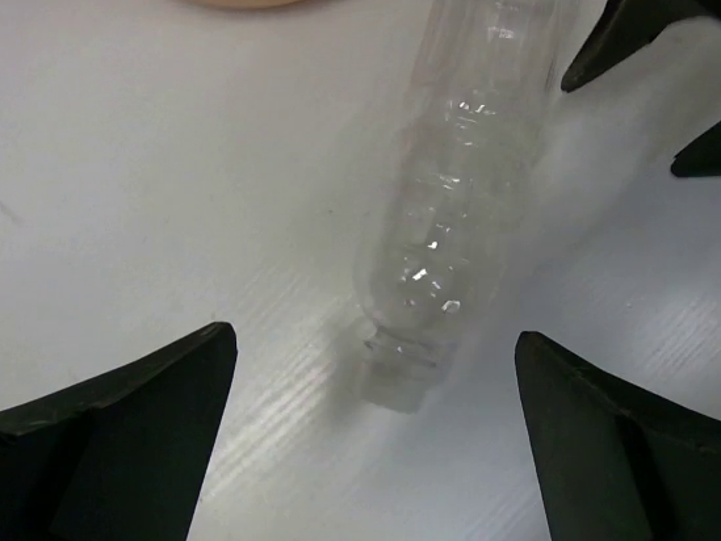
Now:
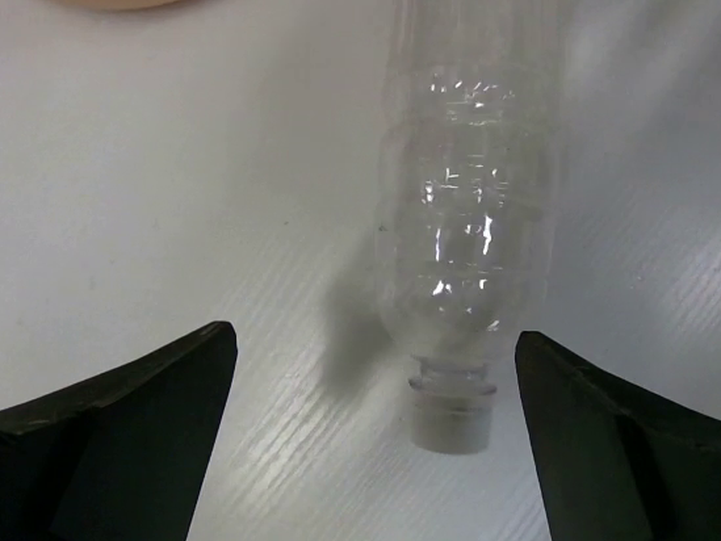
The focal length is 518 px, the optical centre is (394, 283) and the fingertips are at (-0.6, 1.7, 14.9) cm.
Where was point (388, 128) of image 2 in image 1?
[400, 127]
